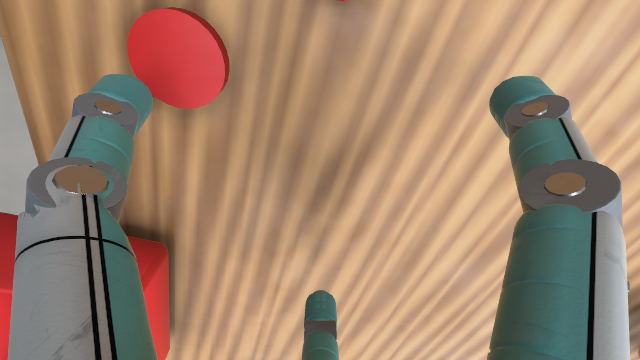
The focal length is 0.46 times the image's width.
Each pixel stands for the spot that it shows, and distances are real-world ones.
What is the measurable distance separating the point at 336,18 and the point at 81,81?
132mm

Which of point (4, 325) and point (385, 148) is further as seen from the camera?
point (4, 325)

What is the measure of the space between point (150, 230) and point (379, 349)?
0.23 meters

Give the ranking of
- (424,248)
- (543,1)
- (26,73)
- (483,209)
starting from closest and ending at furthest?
(543,1)
(26,73)
(483,209)
(424,248)

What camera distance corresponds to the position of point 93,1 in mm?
133

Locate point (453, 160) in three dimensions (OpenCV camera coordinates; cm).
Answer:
(7.7, -1.1, 17.4)

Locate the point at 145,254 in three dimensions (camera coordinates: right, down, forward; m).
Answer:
(-0.109, 0.046, 0.188)

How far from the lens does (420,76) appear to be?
148mm

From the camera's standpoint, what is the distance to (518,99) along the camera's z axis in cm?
9.6

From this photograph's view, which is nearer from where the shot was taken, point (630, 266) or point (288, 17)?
point (288, 17)

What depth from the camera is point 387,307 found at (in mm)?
253

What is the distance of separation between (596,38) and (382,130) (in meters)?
0.10

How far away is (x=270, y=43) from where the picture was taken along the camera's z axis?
0.14m

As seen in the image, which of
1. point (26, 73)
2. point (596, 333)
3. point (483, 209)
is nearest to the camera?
point (596, 333)

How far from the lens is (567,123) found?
0.262 ft

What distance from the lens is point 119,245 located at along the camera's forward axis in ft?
0.20

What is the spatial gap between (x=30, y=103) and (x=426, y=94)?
0.21 m

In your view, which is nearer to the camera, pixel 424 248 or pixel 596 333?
pixel 596 333

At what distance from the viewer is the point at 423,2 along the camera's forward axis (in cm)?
13.1

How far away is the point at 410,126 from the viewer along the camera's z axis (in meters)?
0.16

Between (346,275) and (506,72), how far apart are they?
0.548ft

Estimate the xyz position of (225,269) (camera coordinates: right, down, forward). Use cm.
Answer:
(-7.2, 6.8, 23.0)

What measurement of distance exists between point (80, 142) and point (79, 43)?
103mm
